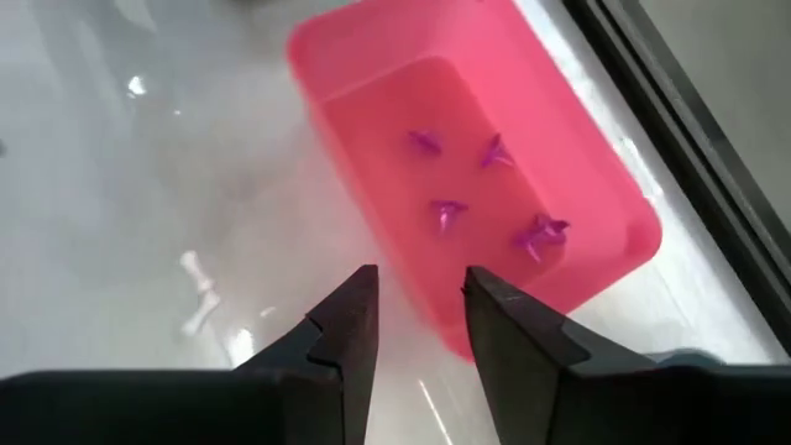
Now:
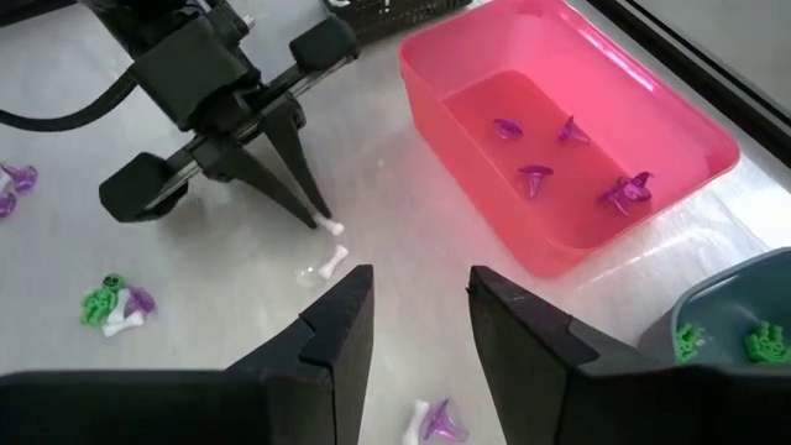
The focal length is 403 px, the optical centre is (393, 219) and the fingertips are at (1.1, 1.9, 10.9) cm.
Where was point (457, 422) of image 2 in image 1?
out of view
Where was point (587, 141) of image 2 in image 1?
[512, 165]
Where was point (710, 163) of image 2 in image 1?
[630, 239]
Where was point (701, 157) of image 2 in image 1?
[623, 226]
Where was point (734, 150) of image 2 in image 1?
[657, 233]
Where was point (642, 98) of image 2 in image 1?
[579, 135]
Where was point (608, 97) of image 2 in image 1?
[541, 126]
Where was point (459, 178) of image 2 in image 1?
[360, 204]
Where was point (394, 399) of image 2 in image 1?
out of view
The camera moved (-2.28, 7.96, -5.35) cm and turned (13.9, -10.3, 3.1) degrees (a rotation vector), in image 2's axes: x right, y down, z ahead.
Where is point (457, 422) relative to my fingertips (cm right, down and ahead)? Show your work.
Match in image 1: out of view, so can't triangulate
Estimated depth ≈ 22.1 cm
Right of the camera ≈ 3.5 cm
Down from the camera ≈ 11.3 cm
Offset = (right, down, depth) - fingertips = (3.5, 11.3, 22.1) - (1.1, 1.9, 10.9) = (2.4, 9.4, 11.2) cm
If I closed now, would that point be between the fingertips? no
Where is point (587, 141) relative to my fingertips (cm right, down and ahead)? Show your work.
Match in image 1: (512, 165)
Lens distortion: small
With the camera's turn undone = (512, 165) rotated by (-13.9, 10.3, -3.1) degrees = (595, 254)
Shift in y = 254 - 141 = 113 px
Pixels from centre = 254 - 219 = 35 px
Depth = (focal length * move down - pixels from centre * move ahead) / shift = (403 * 7.96 - 35 * (-5.35)) / 113 = (3207.88 - (-187.25)) / 113 = 3395.13 / 113 = 30.0 cm
Right of the camera = (x - centre x) * depth / focal length = (587 - 393) * 30.0 / 403 = 14.4 cm
Down from the camera = (y - centre y) * depth / focal length = (141 - 219) * 30.0 / 403 = -5.8 cm
Offset = (right, down, depth) - fingertips = (14.4, -5.8, 30.0) - (1.1, 1.9, 10.9) = (13.3, -7.7, 19.1) cm
If I closed now, would that point be between the fingertips? no
